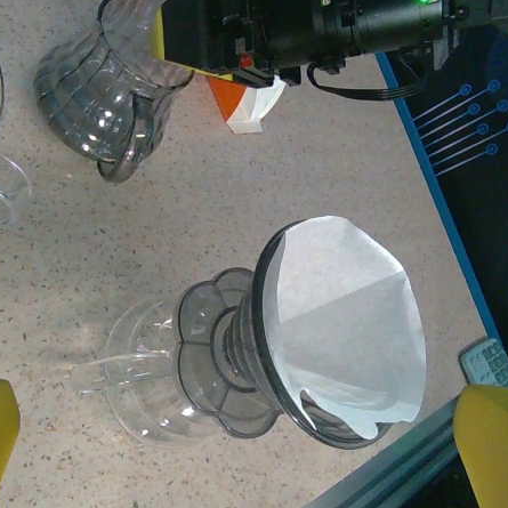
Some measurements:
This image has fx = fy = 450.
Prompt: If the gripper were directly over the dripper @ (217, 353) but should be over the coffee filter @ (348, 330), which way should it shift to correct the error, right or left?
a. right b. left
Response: a. right

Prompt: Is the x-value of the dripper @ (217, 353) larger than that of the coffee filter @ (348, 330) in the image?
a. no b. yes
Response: a. no

